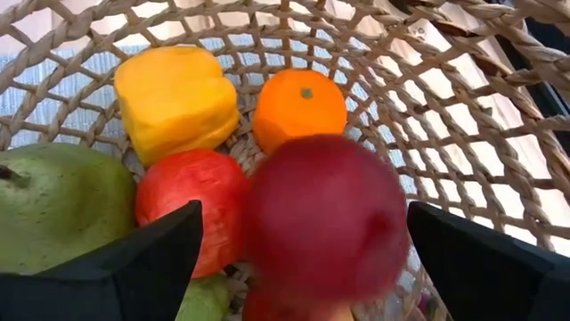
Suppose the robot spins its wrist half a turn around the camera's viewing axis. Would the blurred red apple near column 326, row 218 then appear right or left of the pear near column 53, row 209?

left

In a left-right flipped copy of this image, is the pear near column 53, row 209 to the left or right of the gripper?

right

